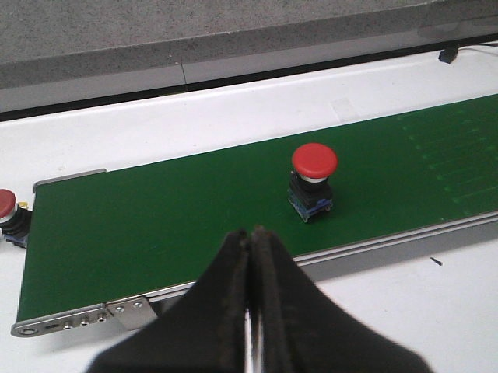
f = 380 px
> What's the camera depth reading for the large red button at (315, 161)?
0.323 m
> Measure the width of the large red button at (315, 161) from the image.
0.038 m
